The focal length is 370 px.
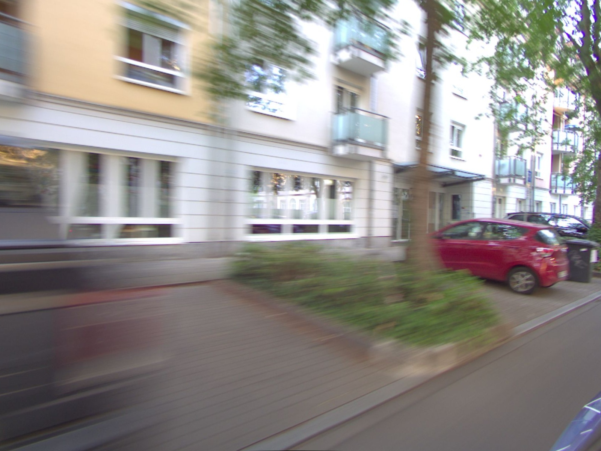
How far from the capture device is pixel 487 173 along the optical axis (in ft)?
56.3

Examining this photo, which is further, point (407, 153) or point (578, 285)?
point (407, 153)

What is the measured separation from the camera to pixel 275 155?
34.7ft

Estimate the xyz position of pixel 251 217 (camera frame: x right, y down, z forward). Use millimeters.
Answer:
(-1383, -230, 10366)

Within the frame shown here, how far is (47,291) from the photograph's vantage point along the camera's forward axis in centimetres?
529

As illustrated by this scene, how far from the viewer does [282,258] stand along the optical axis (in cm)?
602

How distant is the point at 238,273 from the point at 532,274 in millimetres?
5956

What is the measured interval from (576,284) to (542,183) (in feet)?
59.1

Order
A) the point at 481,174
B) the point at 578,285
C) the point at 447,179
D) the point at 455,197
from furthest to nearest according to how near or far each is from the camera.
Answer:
the point at 455,197
the point at 447,179
the point at 481,174
the point at 578,285

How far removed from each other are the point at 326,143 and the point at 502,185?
13.2 meters

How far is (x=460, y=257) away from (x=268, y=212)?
16.9ft

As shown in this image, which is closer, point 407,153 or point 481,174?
point 407,153

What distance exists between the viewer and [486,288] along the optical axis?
7.83 m

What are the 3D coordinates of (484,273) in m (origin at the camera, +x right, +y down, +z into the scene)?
(4.12, 1.03, 8.42)

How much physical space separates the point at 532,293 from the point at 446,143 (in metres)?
10.2

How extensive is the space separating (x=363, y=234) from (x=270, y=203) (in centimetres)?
399

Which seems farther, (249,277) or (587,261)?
(587,261)

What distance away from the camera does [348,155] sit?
1212cm

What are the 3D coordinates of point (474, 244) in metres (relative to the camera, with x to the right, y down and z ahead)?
(3.96, 0.42, 8.56)

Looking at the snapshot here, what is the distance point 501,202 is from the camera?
21.1 metres

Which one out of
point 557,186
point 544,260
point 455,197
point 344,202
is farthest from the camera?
point 557,186

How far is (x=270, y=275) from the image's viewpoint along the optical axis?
253 inches

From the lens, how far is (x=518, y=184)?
2171cm
